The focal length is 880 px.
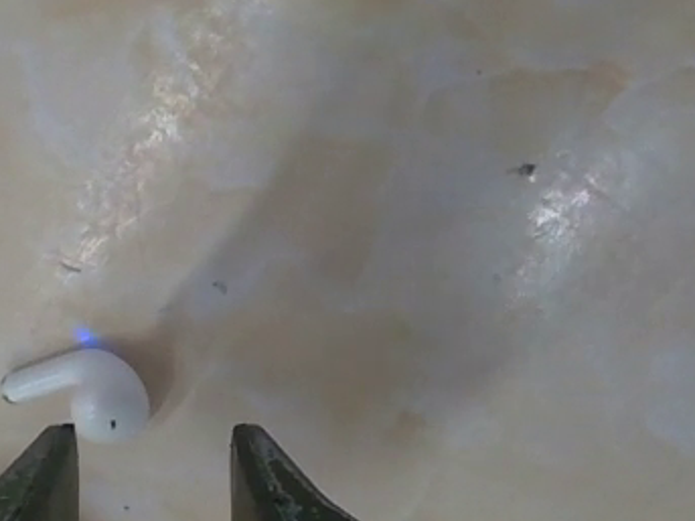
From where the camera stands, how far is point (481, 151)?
147mm

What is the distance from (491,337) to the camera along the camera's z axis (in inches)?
6.24

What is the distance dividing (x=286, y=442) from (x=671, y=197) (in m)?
0.08

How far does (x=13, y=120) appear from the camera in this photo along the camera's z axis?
0.498ft

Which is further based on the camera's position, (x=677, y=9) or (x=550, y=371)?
(x=550, y=371)

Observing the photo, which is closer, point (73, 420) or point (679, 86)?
point (679, 86)

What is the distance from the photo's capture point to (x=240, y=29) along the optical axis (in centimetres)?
14.3

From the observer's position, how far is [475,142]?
14.7 centimetres

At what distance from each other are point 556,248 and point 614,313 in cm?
1.5

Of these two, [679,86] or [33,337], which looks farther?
[33,337]

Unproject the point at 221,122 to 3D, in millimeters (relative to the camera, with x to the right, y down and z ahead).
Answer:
(-22, -23, 149)

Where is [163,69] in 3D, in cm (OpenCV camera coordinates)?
(-3.1, -3.2, 14.6)

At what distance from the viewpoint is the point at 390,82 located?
0.473 ft

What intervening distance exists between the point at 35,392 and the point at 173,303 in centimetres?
3.7

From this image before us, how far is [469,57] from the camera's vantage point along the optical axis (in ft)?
0.47

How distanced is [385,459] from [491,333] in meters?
0.03

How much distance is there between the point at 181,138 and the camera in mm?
150

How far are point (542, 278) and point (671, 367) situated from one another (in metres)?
0.03

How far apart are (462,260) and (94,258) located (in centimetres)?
6.6

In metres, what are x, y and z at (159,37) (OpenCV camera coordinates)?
(-0.031, -0.037, 0.144)

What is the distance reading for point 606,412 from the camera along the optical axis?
162 mm
